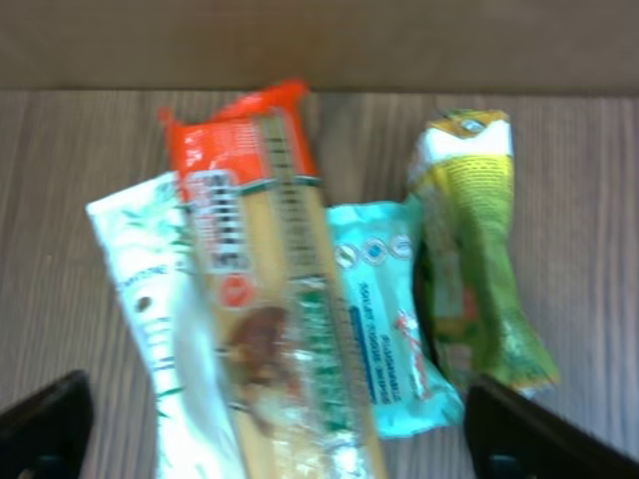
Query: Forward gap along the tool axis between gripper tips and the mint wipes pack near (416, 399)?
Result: about 10.2 centimetres
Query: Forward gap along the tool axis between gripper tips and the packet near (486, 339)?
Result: about 8.3 centimetres
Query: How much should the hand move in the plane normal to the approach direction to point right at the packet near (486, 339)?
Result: right: 9.2 centimetres / down: 4.9 centimetres
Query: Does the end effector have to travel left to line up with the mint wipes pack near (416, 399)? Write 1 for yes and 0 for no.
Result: 0
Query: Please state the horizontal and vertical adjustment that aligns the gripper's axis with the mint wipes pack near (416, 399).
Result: right: 7.4 centimetres / down: 10.3 centimetres
